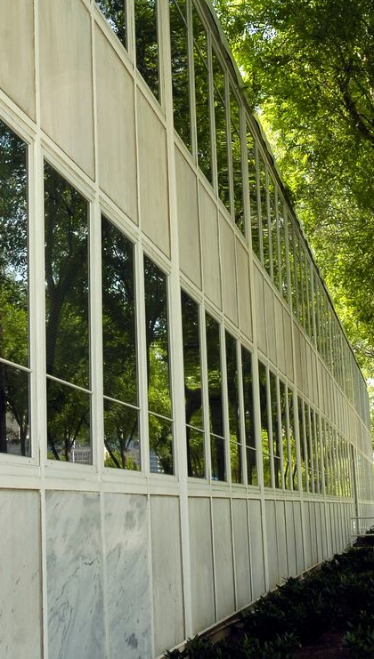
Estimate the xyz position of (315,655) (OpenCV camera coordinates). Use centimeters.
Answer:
(126, 318, 1067)

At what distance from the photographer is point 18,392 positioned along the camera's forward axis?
593cm

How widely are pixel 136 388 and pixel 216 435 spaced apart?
3.62 meters

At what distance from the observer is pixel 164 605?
29.7 feet

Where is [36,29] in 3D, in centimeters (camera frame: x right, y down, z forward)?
(-92, -184, 652)

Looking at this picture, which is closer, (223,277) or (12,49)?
(12,49)

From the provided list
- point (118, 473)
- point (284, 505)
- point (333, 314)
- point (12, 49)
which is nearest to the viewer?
point (12, 49)

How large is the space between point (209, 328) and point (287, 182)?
15.0m

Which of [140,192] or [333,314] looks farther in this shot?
[333,314]

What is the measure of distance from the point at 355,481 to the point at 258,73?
2095 centimetres

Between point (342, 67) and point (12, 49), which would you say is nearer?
point (12, 49)

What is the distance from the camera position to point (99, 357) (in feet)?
24.6

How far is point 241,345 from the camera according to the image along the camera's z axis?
14.5 meters

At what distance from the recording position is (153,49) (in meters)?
10.1

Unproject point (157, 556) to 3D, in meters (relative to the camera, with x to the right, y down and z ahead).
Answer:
(-0.25, 1.86, 8.94)

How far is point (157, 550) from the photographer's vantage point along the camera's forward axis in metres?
8.96

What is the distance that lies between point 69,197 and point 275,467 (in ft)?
34.5

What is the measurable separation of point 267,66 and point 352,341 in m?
32.5

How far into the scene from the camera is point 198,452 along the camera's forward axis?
11.0m

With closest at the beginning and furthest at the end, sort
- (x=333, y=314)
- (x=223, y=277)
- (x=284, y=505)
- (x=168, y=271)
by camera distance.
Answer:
(x=168, y=271) → (x=223, y=277) → (x=284, y=505) → (x=333, y=314)

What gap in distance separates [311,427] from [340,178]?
5458 mm

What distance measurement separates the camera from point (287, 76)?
17.9m

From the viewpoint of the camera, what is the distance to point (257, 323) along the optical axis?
53.2 feet
